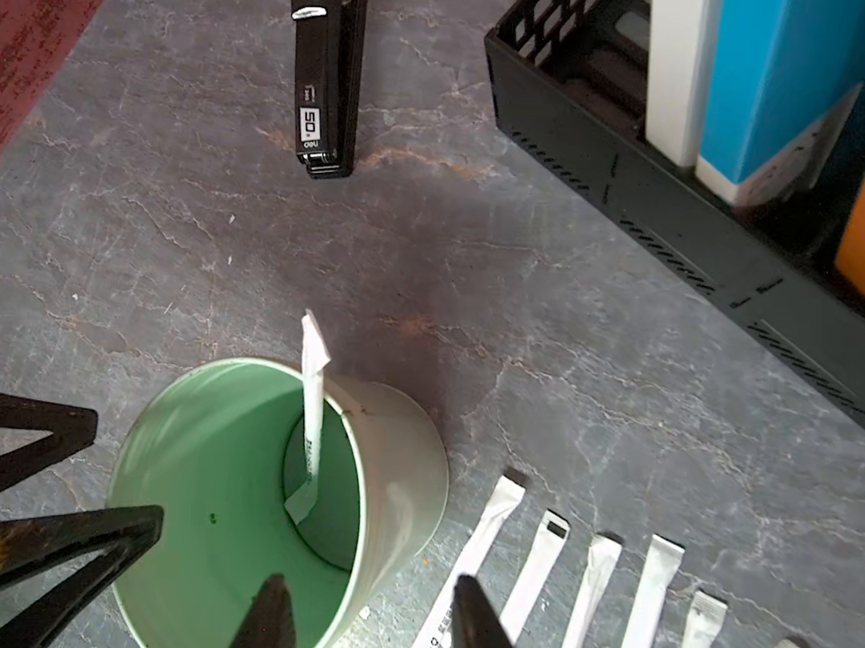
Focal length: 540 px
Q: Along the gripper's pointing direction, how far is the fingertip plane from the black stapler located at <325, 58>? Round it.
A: 31 cm or so.
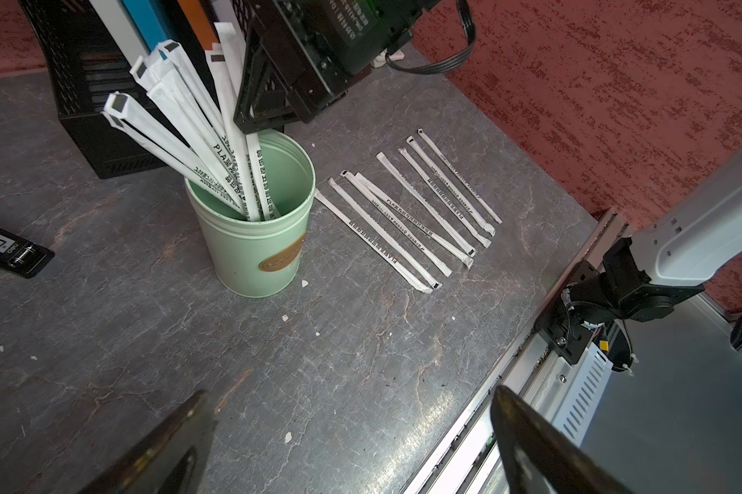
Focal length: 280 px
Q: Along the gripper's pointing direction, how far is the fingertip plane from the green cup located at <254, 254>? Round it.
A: 16 cm or so.
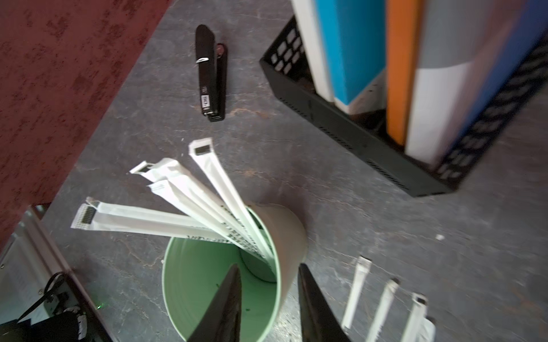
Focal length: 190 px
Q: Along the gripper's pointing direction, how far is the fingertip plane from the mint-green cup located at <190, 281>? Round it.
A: 6 cm or so.
